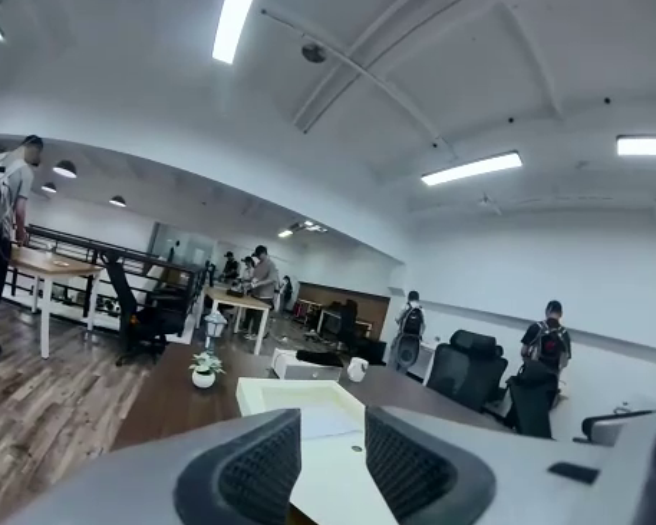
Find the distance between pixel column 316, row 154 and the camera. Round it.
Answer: About 11 feet
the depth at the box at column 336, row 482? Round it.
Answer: About 1 foot
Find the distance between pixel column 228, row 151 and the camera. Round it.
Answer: About 9 feet
